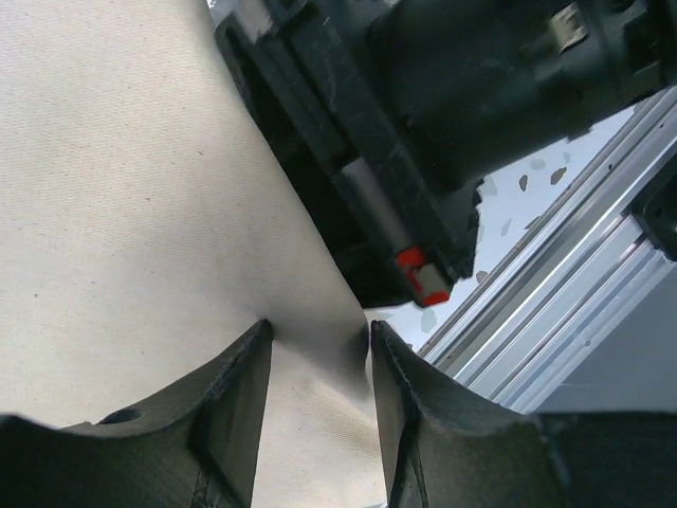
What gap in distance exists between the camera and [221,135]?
4.88 inches

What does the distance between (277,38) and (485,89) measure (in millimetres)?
51

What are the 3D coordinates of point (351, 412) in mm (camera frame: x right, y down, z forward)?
(3, 66, 176)

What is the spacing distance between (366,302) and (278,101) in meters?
0.073

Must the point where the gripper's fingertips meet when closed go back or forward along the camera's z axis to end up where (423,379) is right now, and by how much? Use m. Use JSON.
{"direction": "back", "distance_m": 0.057}

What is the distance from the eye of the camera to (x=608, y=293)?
30.7 cm

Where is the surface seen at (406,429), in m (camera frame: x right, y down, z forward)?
(0.011, 0.031, 0.073)

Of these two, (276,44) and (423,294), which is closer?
(276,44)

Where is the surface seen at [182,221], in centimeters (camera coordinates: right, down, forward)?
(-5.2, -1.1, 13.2)

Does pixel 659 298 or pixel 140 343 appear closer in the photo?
pixel 140 343

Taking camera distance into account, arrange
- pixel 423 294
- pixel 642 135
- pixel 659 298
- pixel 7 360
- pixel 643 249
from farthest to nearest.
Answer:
pixel 659 298
pixel 643 249
pixel 642 135
pixel 7 360
pixel 423 294

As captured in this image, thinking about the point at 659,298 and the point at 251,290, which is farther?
the point at 659,298

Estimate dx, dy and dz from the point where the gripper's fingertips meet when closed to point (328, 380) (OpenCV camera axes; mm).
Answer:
(1, 25, 18)

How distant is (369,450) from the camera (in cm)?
18.6

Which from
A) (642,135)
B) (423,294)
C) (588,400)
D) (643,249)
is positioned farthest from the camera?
(588,400)

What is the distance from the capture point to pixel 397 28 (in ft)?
0.333

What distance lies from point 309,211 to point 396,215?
3.8cm

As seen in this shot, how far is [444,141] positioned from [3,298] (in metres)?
0.147

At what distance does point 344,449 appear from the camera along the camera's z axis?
18.3 centimetres

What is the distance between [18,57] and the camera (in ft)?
0.353

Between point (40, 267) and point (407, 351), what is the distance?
119mm

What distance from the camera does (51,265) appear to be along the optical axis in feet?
0.432

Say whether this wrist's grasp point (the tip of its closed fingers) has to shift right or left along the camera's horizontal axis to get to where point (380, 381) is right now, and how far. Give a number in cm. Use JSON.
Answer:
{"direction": "right", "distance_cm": 1.8}

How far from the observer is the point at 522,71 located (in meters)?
0.091

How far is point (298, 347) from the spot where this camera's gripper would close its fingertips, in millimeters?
17

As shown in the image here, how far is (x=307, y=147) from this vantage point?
0.402 ft

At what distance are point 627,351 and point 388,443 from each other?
326 millimetres
